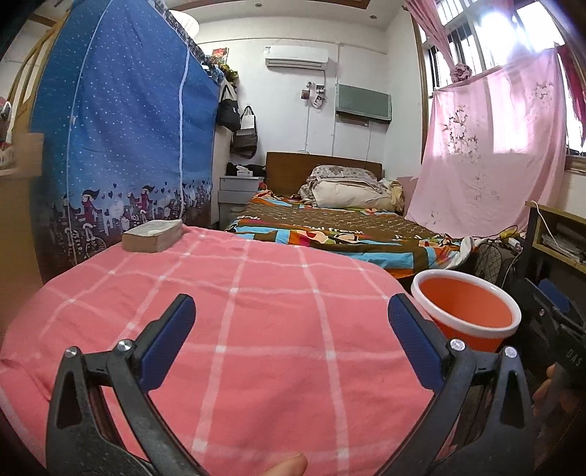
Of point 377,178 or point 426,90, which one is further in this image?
point 377,178

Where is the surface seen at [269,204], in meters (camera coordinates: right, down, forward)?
(-0.171, -0.247, 1.911)

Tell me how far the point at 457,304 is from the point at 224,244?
1.894 ft

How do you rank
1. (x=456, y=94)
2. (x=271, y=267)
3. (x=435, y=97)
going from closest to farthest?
1. (x=271, y=267)
2. (x=456, y=94)
3. (x=435, y=97)

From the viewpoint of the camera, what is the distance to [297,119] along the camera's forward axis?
8.247 ft

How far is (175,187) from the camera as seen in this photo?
1166 mm

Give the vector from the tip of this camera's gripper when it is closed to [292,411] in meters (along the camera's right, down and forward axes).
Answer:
(0.003, 0.101, 0.002)

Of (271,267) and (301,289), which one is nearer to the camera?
(301,289)

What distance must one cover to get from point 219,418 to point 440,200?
1810mm

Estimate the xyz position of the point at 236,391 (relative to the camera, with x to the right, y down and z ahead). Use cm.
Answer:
(-4.1, 12.5, 14.3)

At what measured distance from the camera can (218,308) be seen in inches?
9.42

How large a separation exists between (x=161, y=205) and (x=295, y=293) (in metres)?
1.03

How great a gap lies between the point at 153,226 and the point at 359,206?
6.310 ft

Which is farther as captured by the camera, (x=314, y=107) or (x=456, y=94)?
(x=314, y=107)

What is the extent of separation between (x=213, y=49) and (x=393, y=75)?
245.5 centimetres

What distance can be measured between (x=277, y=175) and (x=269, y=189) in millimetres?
193

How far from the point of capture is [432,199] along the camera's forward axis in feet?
4.98

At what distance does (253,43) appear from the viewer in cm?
222.3

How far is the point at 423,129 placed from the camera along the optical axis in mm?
1658

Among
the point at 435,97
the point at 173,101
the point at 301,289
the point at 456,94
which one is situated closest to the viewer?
the point at 301,289

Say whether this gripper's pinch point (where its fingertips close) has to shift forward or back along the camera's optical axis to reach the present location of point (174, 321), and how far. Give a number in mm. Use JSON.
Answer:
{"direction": "back", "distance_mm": 46}

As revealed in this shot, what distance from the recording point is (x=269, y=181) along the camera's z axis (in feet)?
8.36

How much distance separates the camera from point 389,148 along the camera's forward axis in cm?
247.3

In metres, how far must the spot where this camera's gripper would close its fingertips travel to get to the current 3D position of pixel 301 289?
0.16

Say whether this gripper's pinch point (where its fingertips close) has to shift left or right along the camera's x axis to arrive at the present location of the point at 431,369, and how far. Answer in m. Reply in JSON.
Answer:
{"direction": "right", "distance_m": 0.051}

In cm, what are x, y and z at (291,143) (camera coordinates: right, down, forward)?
(2.7, -109.3, 258.6)

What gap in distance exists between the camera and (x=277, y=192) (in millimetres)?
2543
